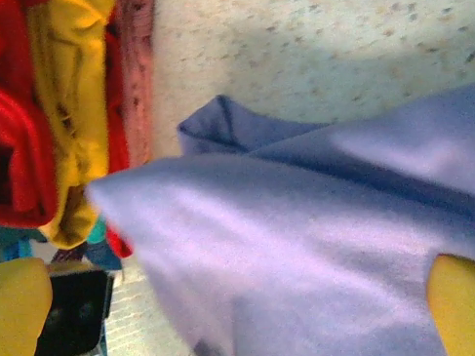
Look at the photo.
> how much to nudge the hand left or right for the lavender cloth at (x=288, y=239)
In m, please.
0.017 meters to the right to line up with the lavender cloth at (x=288, y=239).
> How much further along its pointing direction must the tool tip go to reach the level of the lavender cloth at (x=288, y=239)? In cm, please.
Close to 2.9 centimeters.
